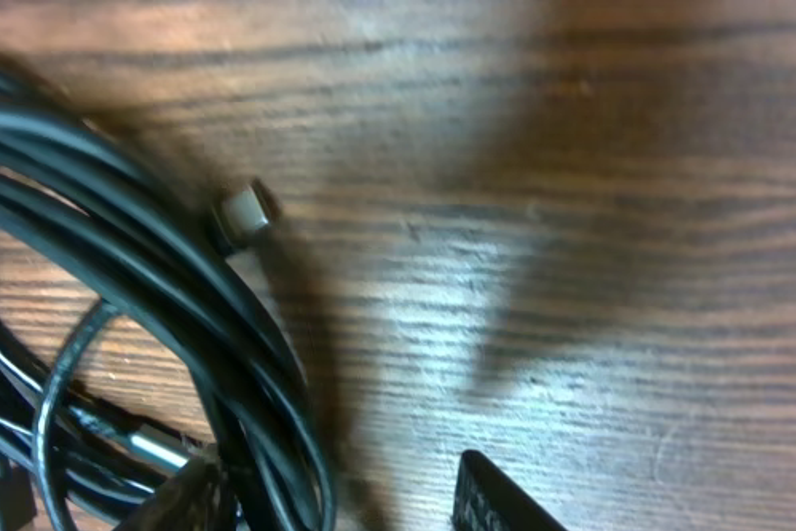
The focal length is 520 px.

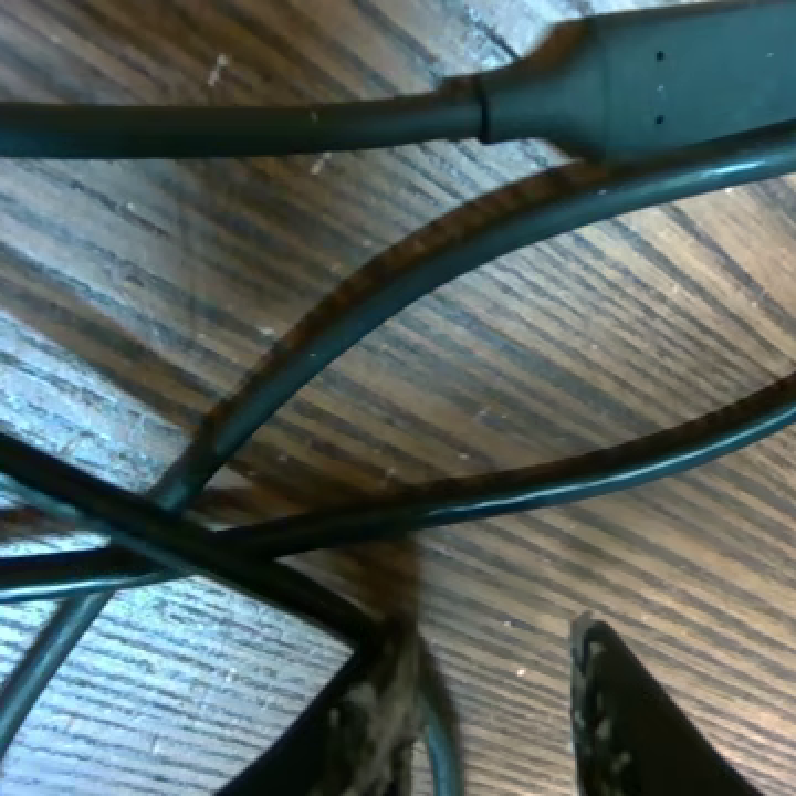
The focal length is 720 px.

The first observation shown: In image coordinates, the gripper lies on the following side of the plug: right.
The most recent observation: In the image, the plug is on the right.
